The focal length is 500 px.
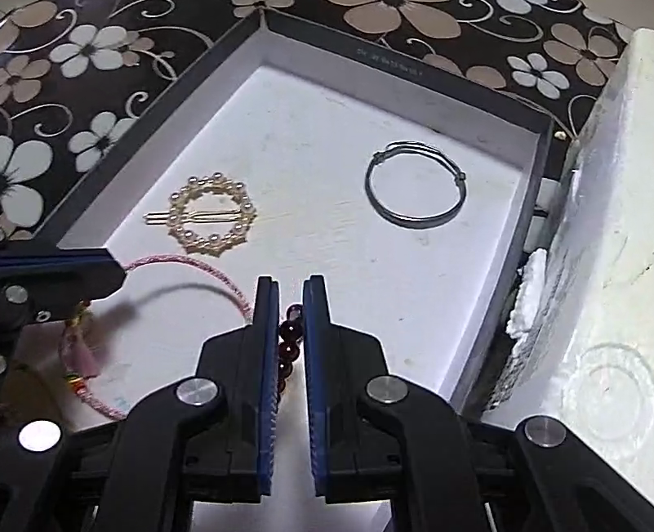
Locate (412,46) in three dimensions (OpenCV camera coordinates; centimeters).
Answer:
(5.7, -13.8, 29.7)

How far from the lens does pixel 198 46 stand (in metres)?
0.287

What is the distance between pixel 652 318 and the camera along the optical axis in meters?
0.114

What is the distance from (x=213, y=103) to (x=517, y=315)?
0.604ft

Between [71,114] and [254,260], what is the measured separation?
14.9 cm

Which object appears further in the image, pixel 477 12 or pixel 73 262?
pixel 477 12

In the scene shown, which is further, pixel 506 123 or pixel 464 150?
pixel 464 150

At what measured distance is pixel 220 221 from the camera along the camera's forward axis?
0.227m

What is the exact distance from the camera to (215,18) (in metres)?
0.302

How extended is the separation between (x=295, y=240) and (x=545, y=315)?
0.387 ft

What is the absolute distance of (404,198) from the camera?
0.238 meters

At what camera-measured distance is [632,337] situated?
111 mm

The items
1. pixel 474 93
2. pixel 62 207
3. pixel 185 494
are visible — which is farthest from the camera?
pixel 474 93

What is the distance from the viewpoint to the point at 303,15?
0.307 m

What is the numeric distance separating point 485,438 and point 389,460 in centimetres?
1.7

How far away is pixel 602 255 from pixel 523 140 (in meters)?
0.130

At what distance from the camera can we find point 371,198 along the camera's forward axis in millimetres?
237

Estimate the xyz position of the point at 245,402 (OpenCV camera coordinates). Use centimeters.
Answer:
(-1.4, 2.4, 8.4)

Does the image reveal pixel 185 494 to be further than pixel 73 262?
No

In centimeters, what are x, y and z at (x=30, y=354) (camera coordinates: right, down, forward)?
(-12.7, 4.4, 19.0)

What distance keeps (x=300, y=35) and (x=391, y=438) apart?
0.230 m

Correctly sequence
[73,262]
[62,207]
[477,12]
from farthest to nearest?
[477,12] > [62,207] > [73,262]

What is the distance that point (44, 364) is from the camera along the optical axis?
7.46 inches
